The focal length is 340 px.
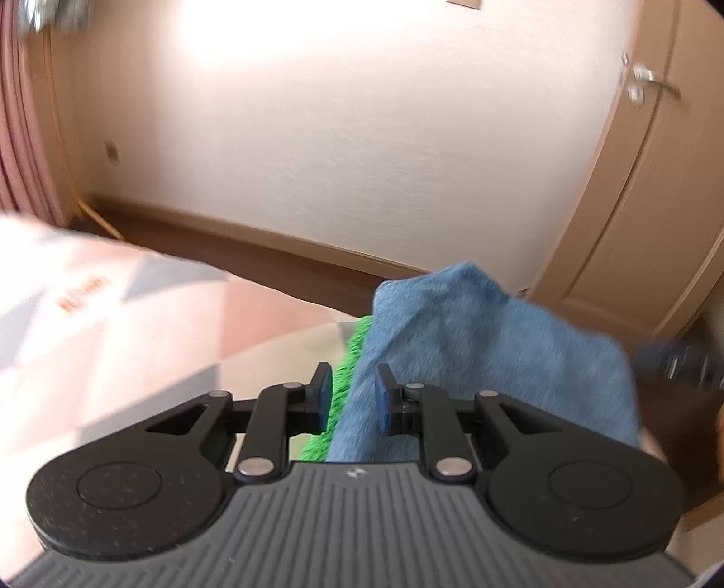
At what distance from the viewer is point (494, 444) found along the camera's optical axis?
0.07m

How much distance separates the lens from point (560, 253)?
862mm

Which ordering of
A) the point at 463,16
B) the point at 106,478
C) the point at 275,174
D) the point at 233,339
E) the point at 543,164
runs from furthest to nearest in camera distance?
the point at 275,174
the point at 543,164
the point at 463,16
the point at 233,339
the point at 106,478

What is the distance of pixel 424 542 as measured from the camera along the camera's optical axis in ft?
0.13

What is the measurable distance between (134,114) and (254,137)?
0.62 meters

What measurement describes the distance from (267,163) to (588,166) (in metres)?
1.05

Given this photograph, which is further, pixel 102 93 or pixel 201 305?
pixel 102 93

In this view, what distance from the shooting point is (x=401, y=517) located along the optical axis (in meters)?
0.05

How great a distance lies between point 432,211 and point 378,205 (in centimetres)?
18.2

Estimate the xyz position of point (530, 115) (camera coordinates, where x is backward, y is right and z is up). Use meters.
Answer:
(-0.760, 0.486, 0.482)

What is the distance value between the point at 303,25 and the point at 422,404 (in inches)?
41.36

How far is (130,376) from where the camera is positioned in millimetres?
224

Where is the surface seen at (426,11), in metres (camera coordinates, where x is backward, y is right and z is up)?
(-0.659, 0.189, 0.737)

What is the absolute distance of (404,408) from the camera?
3.98 inches

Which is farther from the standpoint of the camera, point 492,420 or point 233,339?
point 233,339

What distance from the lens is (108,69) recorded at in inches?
35.40

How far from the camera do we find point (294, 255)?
1342 millimetres
